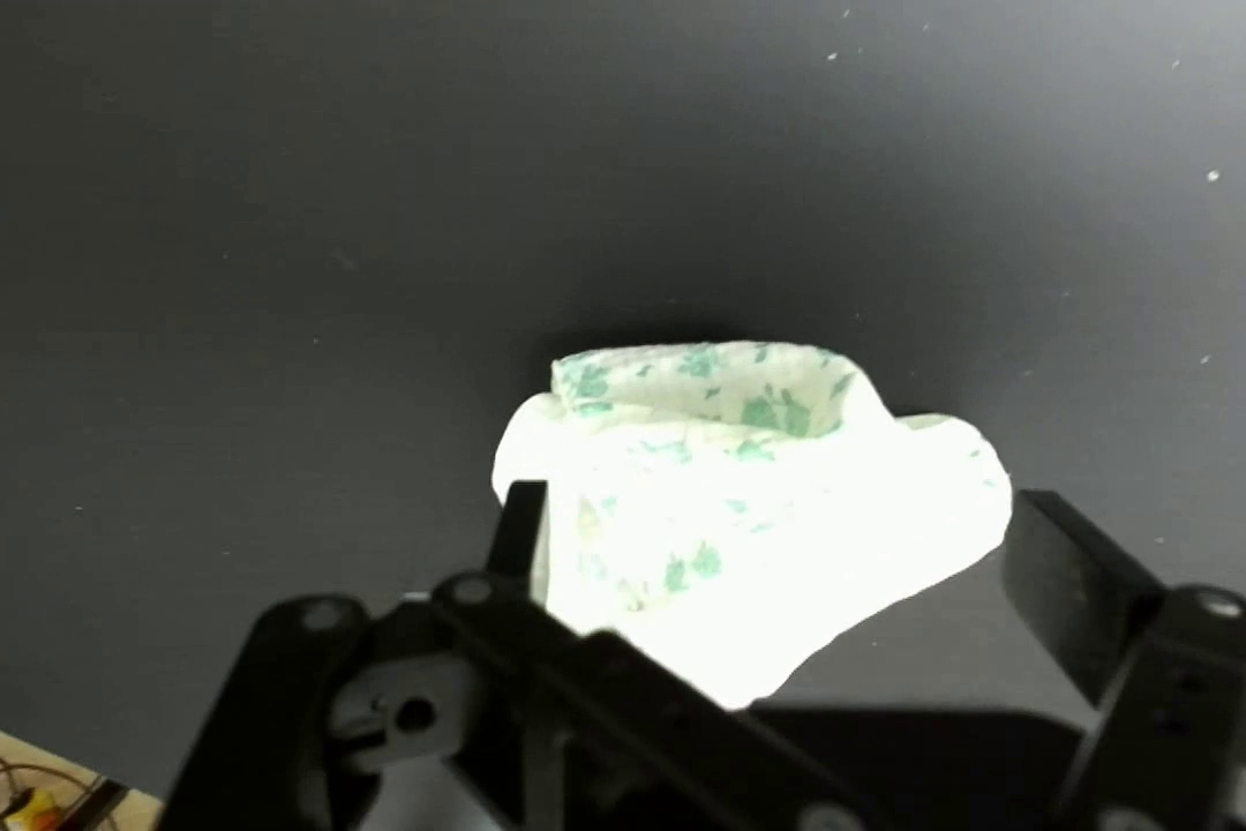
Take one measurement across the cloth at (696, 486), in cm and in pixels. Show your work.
True span ≈ 14.9 cm
Edge pixels: (528, 401), (909, 595)
Span in the image = √((909 - 528)² + (595 - 401)²) = 428 px
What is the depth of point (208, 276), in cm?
34.7
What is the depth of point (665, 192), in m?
0.296
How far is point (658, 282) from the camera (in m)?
0.309
